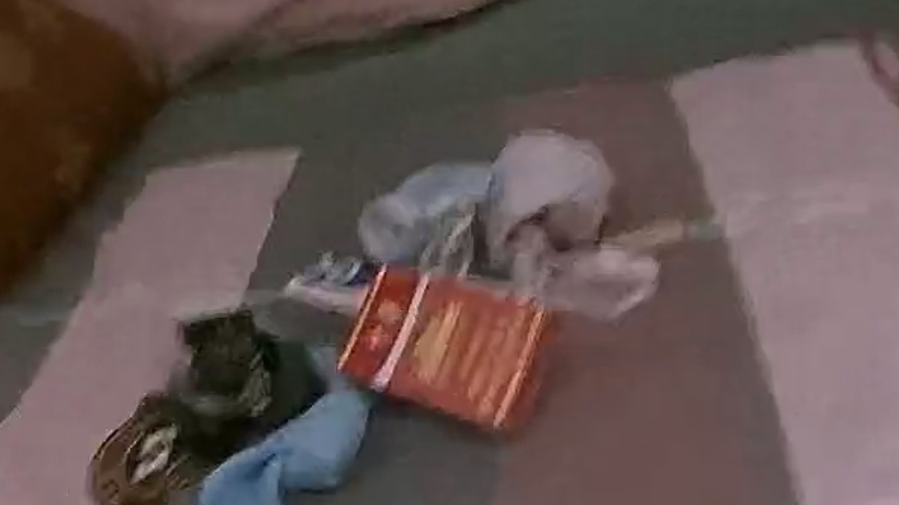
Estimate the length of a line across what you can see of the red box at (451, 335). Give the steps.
Real span ≈ 5.9 cm
Endpoints: (427, 406), (471, 280)
Span in the image = sqrt((471 - 427)^2 + (406 - 280)^2) = 133 px
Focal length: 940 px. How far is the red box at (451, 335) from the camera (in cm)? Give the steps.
Distance = focal length * real span / span in the image = 940 * 5.9 / 133 = 41.7 cm
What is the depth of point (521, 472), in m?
0.38
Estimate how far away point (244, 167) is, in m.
0.70
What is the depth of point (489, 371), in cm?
39.0
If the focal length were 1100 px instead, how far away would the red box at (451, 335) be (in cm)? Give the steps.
Distance = focal length * real span / span in the image = 1100 * 5.9 / 133 = 48.8 cm
